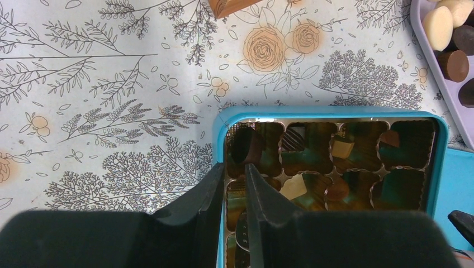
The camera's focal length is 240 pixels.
**Question:** In which lateral direction, left or right, does the flowery table cover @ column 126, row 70 sit relative to the gripper?
A: left
B: right
**Answer:** A

**Question:** how far sideways is the lilac tray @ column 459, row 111 from the tool tip
A: 25.2 centimetres to the left
B: 25.2 centimetres to the right
**Answer:** B

**Question:** Estimate how much forward motion is left before the fingertips come level with the lilac tray.
A: 30.1 centimetres
B: 18.4 centimetres
C: 11.3 centimetres
**Answer:** C

